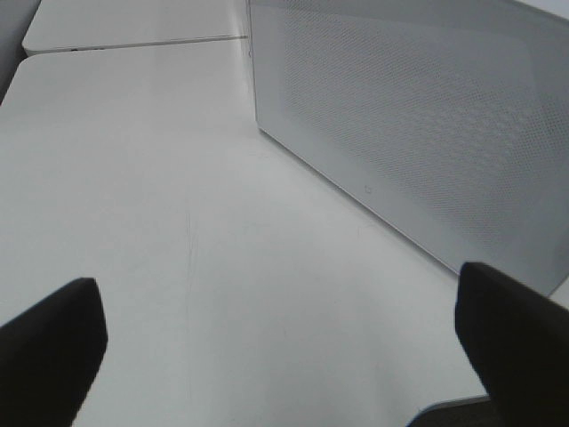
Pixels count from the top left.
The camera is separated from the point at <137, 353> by 14.0 inches.
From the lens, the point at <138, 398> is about 13.1 inches away.
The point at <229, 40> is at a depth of 26.8 inches.
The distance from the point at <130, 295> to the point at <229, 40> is 17.3 inches.
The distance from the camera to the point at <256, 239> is 16.8 inches.
